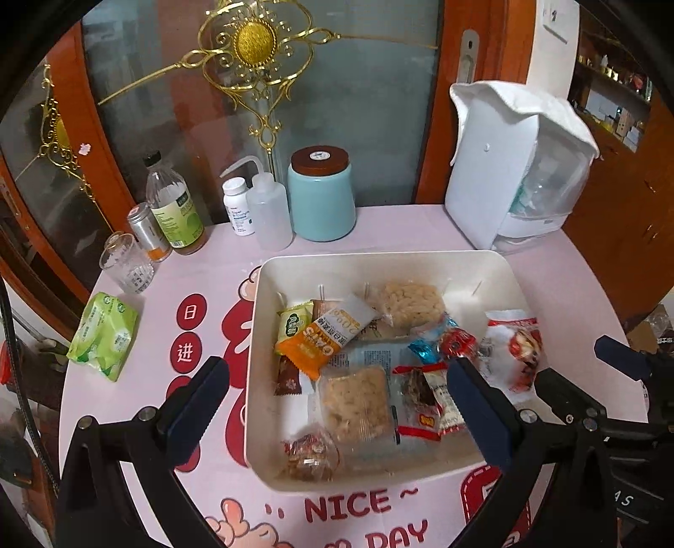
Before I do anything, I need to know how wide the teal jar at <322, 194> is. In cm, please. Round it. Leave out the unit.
10
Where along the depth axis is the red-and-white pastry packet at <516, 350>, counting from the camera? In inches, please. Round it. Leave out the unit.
8
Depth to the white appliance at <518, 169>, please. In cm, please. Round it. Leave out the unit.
26
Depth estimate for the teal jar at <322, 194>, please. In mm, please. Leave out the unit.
360
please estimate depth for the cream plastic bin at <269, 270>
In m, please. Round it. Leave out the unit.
0.30
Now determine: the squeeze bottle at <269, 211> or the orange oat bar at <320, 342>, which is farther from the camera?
squeeze bottle
